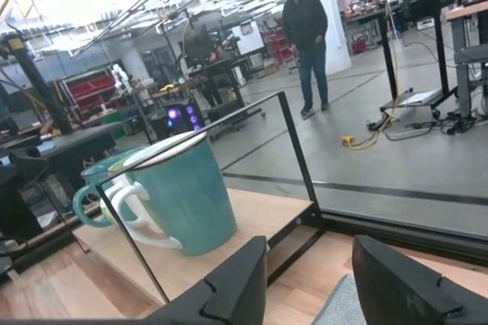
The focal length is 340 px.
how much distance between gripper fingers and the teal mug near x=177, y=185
My estimate: 25.2 cm.
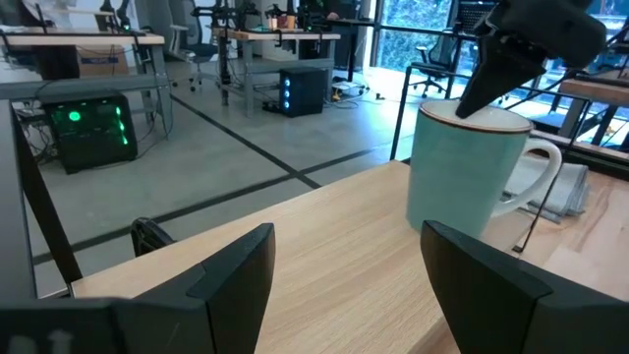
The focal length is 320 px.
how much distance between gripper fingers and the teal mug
My estimate: 22.4 cm.
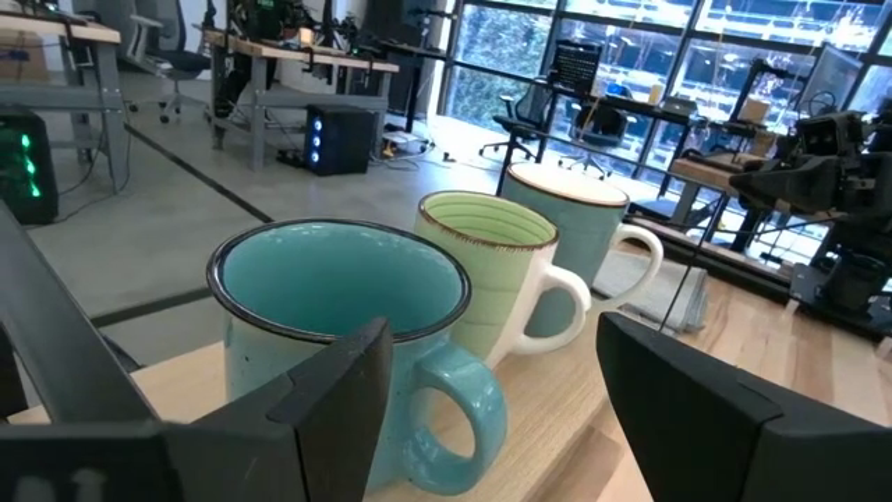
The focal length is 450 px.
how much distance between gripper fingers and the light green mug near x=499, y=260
My estimate: 13.9 cm.
